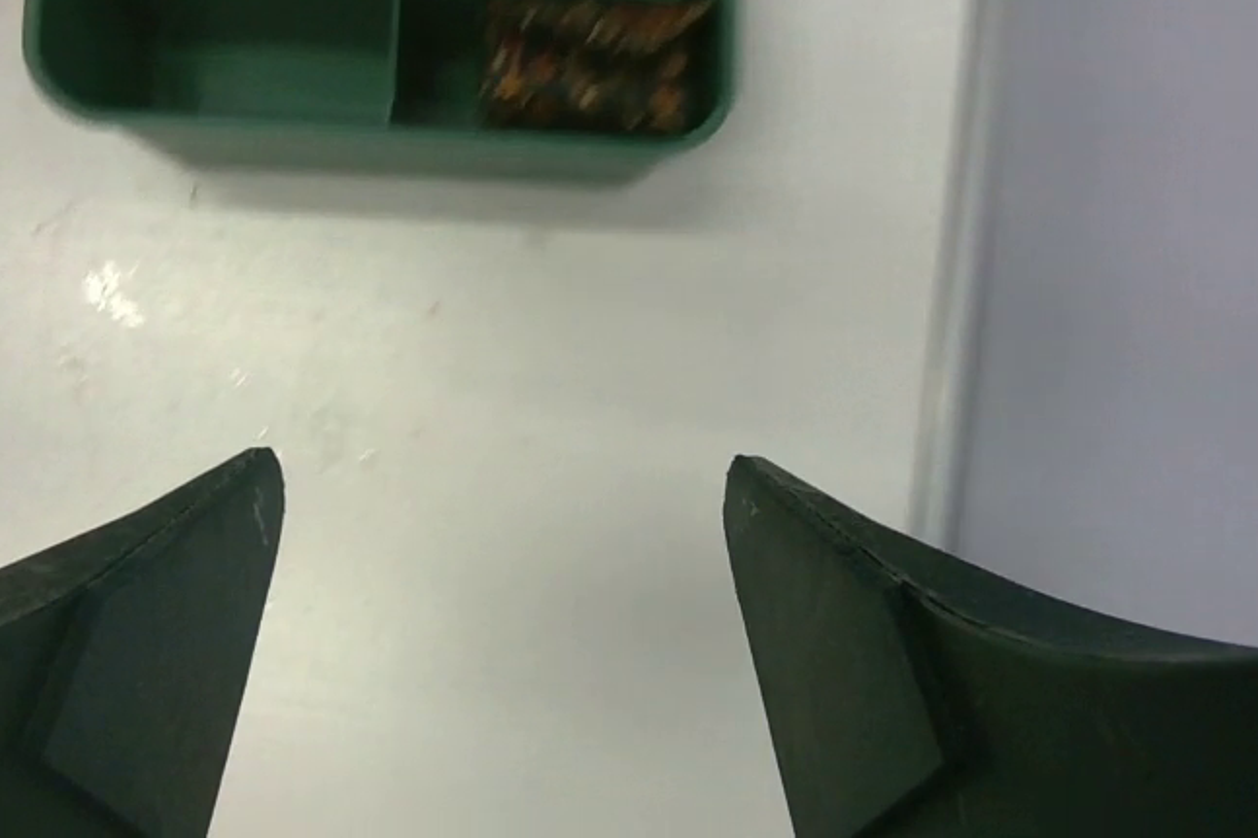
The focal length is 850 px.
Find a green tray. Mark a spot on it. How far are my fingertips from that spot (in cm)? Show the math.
Where the fingertips would meet: at (501, 474), depth ≈ 14.9 cm
Green tray: at (259, 32), depth ≈ 35.5 cm
Ahead = object depth - fingertip depth = 35.5 - 14.9 = 20.6 cm
Right of the fingertips ≈ -10.6 cm
Down from the fingertips ≈ -16.1 cm
Total distance = sqrt(ahead^2 + right^2 + down^2) = sqrt(20.6^2 + (-10.6)^2 + (-16.1)^2) = 28.2 cm
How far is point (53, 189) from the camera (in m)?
0.355
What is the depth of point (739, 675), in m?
0.363
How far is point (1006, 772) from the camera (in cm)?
6.6
